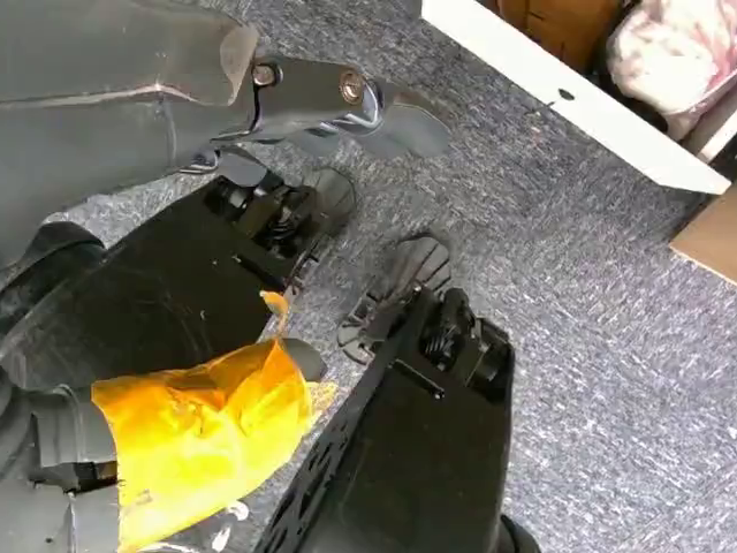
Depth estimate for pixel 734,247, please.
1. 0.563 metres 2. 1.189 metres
1
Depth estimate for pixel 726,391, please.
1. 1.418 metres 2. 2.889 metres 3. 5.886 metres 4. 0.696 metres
4
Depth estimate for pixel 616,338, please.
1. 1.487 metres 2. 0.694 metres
2
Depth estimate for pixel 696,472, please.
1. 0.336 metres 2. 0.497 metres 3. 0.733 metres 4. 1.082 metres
3
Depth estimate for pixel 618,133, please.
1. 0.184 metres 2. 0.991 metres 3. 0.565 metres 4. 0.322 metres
3
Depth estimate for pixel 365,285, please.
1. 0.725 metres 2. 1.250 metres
1
